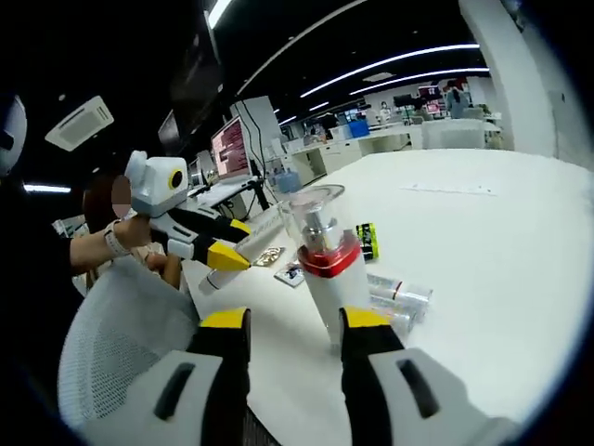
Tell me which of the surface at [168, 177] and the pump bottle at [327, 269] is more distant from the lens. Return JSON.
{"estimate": "surface at [168, 177]"}
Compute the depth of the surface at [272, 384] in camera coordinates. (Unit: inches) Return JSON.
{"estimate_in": 6.1}
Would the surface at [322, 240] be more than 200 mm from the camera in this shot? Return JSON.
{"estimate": false}
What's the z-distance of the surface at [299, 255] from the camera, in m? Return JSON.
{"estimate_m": 0.135}
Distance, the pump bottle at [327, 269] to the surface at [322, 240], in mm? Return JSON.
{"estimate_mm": 19}
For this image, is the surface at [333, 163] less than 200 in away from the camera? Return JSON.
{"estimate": true}
